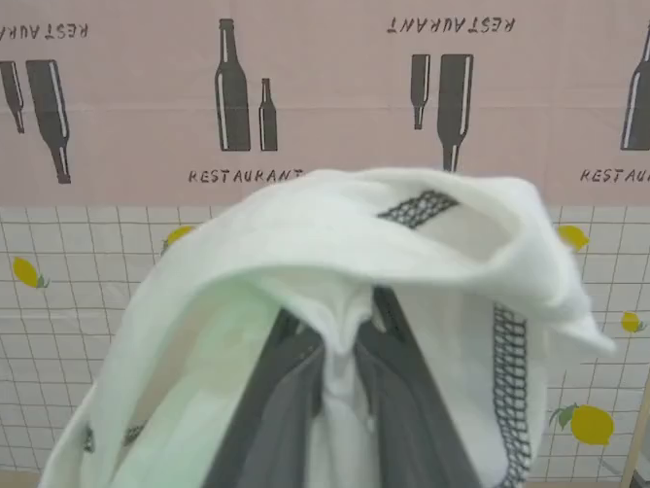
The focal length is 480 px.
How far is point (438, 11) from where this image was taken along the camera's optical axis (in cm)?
63.7

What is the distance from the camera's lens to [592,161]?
0.699 meters

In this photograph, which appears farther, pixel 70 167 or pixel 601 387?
pixel 601 387

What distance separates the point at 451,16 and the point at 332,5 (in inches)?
6.33

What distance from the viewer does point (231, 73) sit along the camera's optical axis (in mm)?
665

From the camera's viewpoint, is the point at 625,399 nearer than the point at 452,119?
No

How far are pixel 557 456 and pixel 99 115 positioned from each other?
96.8 centimetres

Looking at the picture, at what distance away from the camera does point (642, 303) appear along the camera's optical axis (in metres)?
0.767

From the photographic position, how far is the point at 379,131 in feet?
2.261

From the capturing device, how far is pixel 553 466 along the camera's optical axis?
2.874ft

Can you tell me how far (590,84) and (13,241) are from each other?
90.8 cm

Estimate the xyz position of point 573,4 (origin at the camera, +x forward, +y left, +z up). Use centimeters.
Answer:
(63.2, -33.5, 32.4)

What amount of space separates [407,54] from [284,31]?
0.173m

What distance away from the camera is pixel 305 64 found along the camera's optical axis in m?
0.660

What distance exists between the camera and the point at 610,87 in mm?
666

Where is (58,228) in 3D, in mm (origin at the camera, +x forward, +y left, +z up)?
(745, 421, 25)

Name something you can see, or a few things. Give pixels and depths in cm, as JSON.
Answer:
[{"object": "tall printed panel", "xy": [303, 83], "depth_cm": 66.8}]
